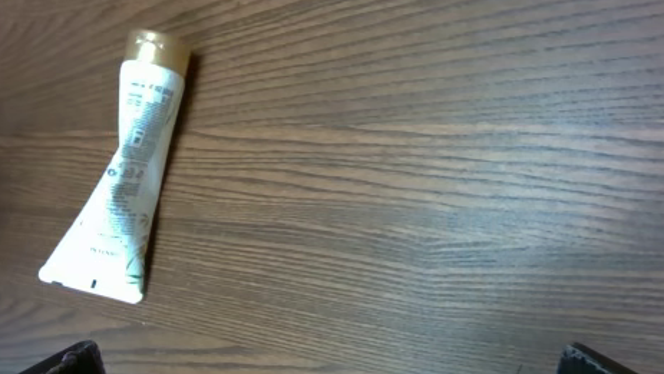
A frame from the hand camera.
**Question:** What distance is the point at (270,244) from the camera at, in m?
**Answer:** 0.340 m

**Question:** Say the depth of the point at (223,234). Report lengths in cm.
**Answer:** 35.7 cm

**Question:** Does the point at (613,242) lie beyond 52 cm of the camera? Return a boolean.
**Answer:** False

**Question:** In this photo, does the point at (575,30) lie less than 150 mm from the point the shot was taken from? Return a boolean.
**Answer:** False

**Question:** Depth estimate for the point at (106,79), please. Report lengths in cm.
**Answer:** 42.4 cm

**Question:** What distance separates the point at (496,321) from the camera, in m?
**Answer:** 0.274 m

